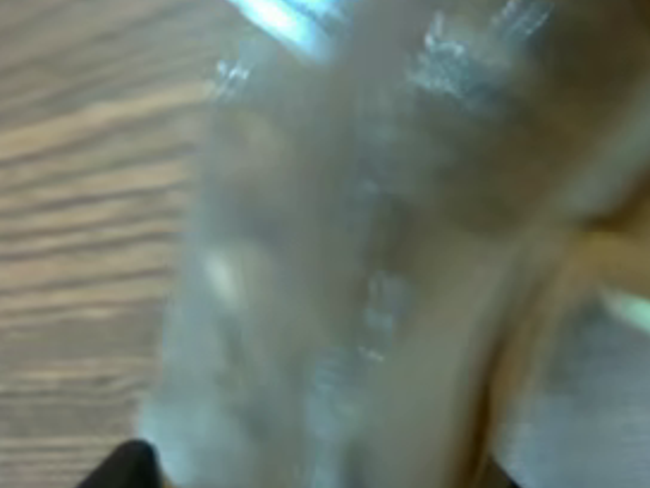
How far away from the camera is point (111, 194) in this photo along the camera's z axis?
0.635 ft

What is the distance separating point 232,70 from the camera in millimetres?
173

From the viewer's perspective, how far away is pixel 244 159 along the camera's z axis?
17.4cm

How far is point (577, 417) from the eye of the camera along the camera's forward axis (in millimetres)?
193

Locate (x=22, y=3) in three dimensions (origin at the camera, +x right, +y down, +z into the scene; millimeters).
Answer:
(-71, -56, 177)

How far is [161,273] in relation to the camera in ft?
0.655

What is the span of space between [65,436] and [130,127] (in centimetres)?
10.0

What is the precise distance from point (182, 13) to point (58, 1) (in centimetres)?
3.1

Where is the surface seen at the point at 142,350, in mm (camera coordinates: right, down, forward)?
(-50, 29, 211)

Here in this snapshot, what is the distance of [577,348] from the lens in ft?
0.610

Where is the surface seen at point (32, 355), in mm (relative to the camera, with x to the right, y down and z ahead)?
(-83, 31, 220)

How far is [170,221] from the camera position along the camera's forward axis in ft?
0.632

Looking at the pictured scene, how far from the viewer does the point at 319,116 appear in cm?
16.0

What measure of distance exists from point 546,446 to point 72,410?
131 millimetres

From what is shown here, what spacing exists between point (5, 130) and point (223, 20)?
0.065 meters

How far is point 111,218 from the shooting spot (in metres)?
0.196
